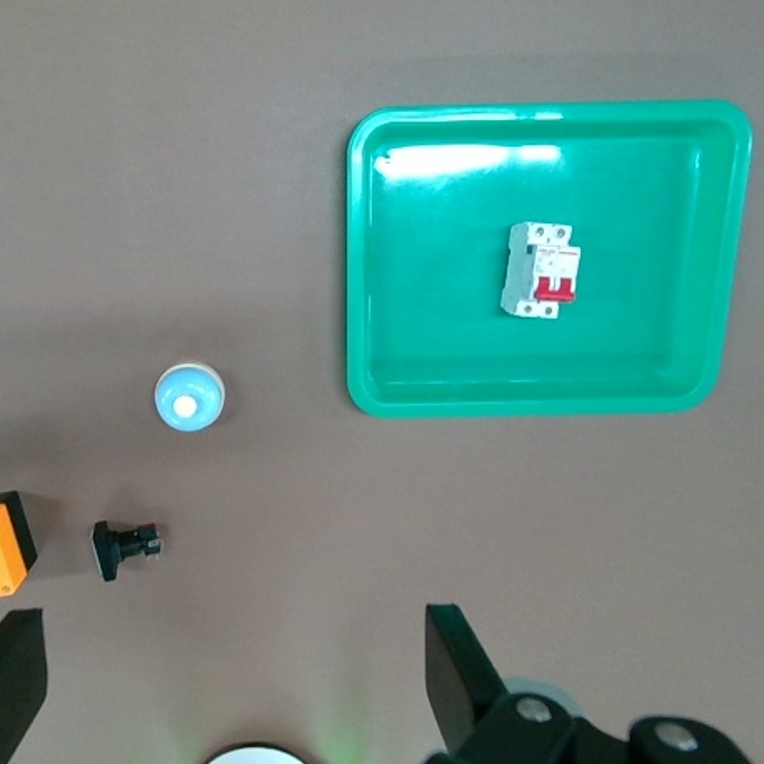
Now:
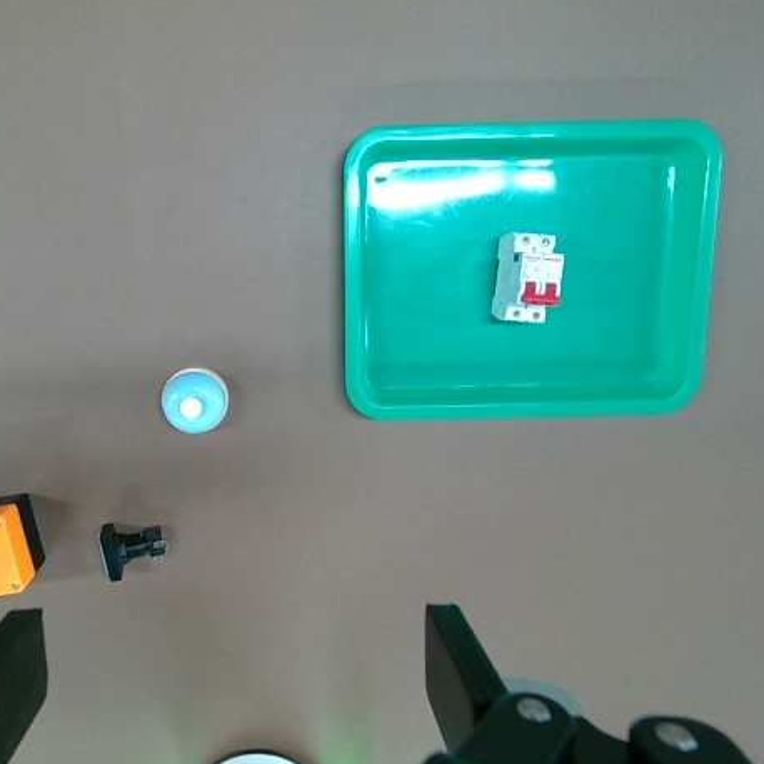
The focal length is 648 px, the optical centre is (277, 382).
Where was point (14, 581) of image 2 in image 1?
[4, 583]
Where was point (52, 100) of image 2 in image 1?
[33, 77]
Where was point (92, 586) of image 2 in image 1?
[86, 584]
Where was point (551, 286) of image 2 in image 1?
[566, 281]
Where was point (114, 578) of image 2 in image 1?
[108, 577]
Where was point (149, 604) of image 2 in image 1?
[144, 602]
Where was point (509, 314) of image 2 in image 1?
[520, 309]
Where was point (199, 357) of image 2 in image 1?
[193, 352]
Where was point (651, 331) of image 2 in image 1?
[667, 324]
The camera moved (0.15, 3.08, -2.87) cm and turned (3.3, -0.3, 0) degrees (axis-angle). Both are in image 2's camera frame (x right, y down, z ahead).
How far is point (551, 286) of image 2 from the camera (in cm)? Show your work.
Same point in image 1: (566, 281)
Lens distortion: small
With the camera's turn undone = (566, 281) rotated by (-3.3, 0.3, 0) degrees = (568, 319)
Shift in y = 319 - 286 = 33 px
Pixels from centre = 319 - 382 = -63 px
Depth = (focal length · move down - pixels from centre · move ahead) / shift = (648 · 3.08 - (-63) · (-2.87)) / 33 = (1995.84 - 180.81) / 33 = 1815.03 / 33 = 55.0 cm
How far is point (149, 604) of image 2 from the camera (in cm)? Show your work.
Same point in image 1: (144, 602)
Lens distortion: small
With the camera's turn undone = (144, 602) rotated by (-3.3, 0.3, 0) degrees = (145, 644)
Shift in y = 644 - 604 = 40 px
Pixels from centre = 644 - 382 = 262 px
Depth = (focal length · move down - pixels from centre · move ahead) / shift = (648 · 3.08 - 262 · (-2.87)) / 40 = (1995.84 - (-751.94)) / 40 = 2747.78 / 40 = 68.7 cm
